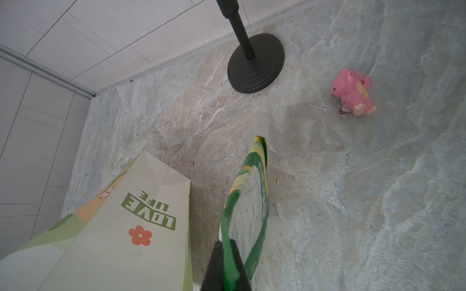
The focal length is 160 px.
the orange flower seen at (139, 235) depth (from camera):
18 centimetres
